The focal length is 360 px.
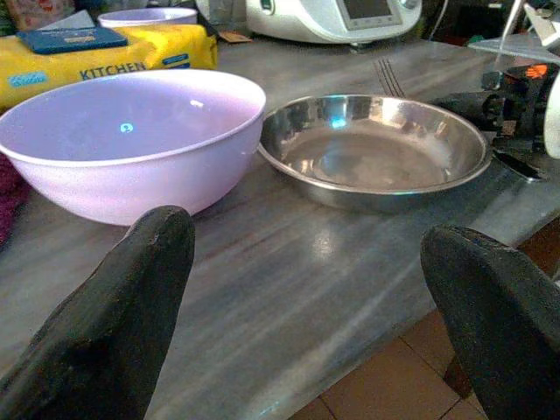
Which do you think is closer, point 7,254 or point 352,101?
point 7,254

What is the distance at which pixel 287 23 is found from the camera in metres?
0.560

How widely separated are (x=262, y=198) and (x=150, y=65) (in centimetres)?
23.1

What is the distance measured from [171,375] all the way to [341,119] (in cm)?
23.3

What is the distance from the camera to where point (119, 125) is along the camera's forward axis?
240 mm

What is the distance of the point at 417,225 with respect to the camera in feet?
0.686

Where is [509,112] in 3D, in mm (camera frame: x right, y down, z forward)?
(166, -69, 259)

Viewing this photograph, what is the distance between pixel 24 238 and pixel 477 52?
0.648 m

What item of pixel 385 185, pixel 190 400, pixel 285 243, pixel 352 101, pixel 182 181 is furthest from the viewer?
pixel 352 101

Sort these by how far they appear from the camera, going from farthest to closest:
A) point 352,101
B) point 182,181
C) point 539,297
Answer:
point 352,101, point 182,181, point 539,297

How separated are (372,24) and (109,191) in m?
0.543

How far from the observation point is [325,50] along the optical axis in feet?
1.901

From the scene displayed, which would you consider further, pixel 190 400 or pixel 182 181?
pixel 182 181

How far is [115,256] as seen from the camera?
0.072 meters

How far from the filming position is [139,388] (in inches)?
2.65

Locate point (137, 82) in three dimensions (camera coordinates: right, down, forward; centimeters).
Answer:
(-10.4, -8.9, 25.3)

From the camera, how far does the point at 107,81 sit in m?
0.245

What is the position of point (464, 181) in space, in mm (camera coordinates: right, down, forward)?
(103, -14, 200)

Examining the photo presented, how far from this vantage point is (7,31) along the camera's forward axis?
17.75 inches

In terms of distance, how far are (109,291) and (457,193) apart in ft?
0.745

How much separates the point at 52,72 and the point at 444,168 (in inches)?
13.45

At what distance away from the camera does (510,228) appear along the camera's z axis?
207 mm

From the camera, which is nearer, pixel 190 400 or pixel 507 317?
pixel 507 317
